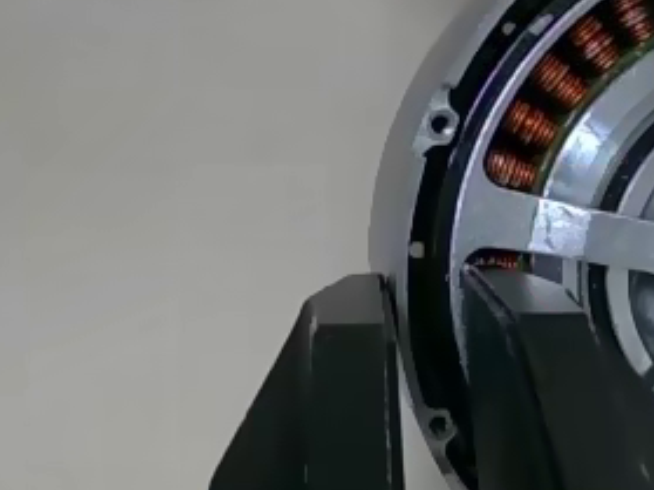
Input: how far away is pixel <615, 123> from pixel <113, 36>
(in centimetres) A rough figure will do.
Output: Close to 9 cm.
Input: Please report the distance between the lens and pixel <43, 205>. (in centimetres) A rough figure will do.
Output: 16 cm from the camera.
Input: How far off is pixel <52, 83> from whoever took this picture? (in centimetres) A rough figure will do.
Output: Estimated at 16 cm.
